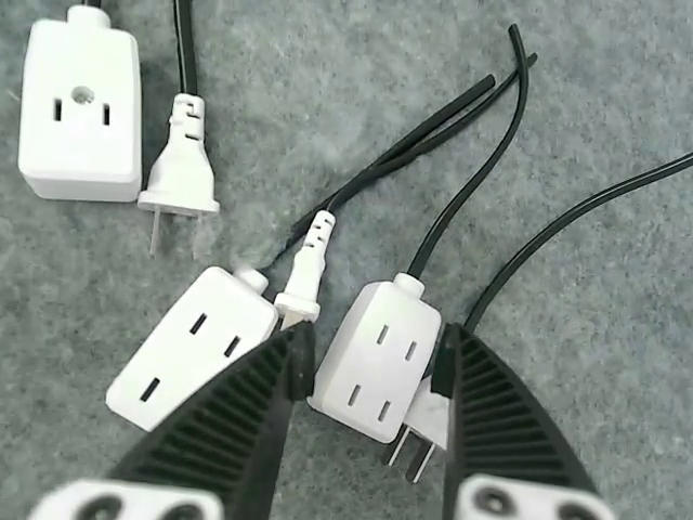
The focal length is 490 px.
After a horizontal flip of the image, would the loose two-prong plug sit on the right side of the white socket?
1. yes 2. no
1.
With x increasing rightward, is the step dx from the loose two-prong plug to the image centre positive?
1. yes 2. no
1.
